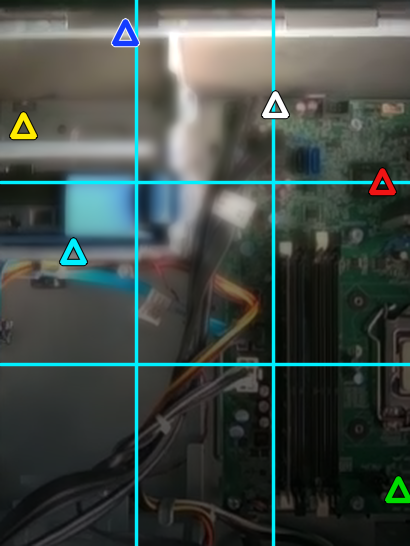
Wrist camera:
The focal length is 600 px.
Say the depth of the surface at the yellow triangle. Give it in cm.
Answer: Maybe 36.7cm.
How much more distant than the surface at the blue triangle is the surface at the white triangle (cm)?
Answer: 14.6cm.
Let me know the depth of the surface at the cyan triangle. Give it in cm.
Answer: That's 22.6cm.
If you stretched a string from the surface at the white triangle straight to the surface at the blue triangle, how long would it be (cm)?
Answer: ~16.2cm
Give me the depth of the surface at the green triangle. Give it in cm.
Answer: It's 35.2cm away.
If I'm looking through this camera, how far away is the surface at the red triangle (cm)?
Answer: Depth: 34.9cm.
